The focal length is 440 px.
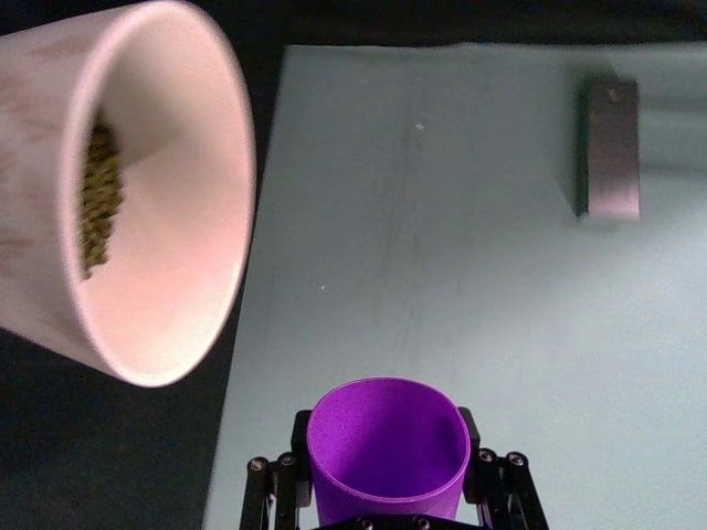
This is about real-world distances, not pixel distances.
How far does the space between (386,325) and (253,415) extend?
0.27 meters

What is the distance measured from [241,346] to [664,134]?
86.3 centimetres

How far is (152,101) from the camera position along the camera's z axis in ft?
0.62

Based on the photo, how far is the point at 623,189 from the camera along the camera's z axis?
0.74 meters

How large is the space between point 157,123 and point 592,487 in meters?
0.80

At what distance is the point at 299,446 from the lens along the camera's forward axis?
0.474 feet

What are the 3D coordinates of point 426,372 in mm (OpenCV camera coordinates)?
(125, 180, 734)

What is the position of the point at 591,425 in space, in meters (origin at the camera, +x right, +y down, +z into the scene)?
(0.390, 0.262, 0.705)

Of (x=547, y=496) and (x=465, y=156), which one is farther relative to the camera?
(x=465, y=156)

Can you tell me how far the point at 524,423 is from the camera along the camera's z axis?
0.71m

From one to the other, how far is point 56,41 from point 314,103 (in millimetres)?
771

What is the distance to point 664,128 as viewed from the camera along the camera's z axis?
80.0 cm

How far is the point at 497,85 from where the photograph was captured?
0.83 m

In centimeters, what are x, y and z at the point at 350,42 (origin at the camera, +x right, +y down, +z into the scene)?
(-0.4, -42.3, 81.8)

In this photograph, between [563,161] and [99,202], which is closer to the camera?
[99,202]

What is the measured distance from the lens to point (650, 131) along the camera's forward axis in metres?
0.80

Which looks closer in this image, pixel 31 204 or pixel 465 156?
pixel 31 204

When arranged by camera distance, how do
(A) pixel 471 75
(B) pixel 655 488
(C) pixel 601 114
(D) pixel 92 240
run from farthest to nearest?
(A) pixel 471 75, (C) pixel 601 114, (B) pixel 655 488, (D) pixel 92 240

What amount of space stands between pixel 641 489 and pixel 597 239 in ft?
1.35

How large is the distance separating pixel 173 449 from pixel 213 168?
0.806 feet

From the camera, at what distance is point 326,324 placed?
2.488 feet

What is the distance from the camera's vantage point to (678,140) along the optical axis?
794 millimetres

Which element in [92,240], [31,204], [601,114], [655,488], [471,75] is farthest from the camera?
[471,75]
